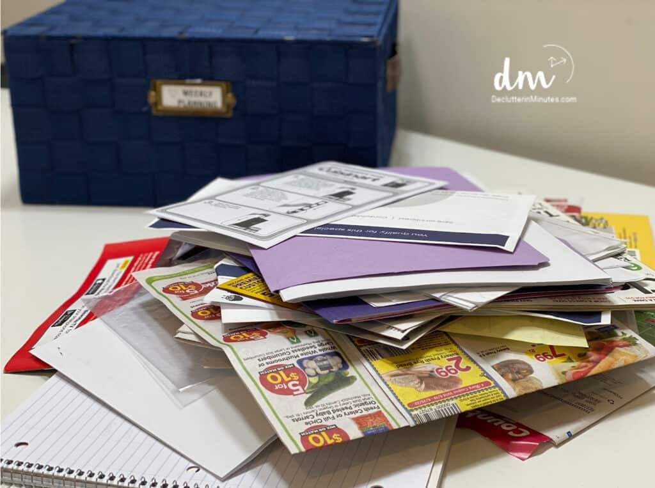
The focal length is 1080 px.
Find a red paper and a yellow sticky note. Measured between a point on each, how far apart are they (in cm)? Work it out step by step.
Red paper: pixel (92, 286), depth: about 89.0 cm
Yellow sticky note: pixel (520, 329), depth: about 73.4 cm
Difference in the image plane: about 32.4 cm
Depth difference = 89.0 - 73.4 = 15.6 cm
Total distance = sqrt(difference in the image plane^2 + depth difference^2) = sqrt(32.4^2 + 15.6^2) = 36.0 cm
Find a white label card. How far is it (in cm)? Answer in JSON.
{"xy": [192, 96], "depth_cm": 103.8}
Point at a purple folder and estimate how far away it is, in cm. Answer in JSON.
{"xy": [381, 254], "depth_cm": 76.3}
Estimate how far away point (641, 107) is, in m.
1.170
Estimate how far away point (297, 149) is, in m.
1.060
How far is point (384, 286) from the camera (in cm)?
71.7
